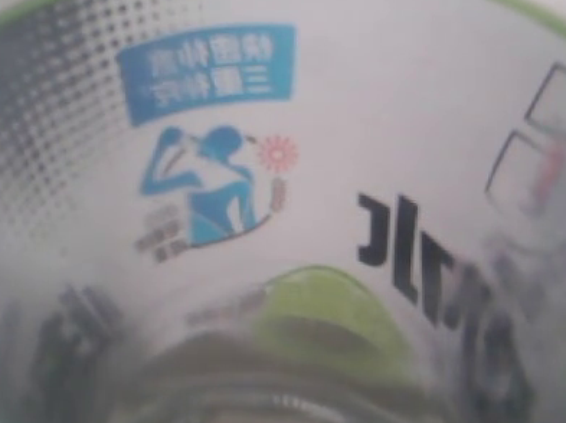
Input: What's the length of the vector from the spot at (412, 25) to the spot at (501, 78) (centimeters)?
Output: 4.7 cm
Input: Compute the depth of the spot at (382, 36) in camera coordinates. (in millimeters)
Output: 307 mm
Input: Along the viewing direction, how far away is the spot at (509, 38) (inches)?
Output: 12.0 in
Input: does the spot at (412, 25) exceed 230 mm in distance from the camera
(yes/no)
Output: Yes
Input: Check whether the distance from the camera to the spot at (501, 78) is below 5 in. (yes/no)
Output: No
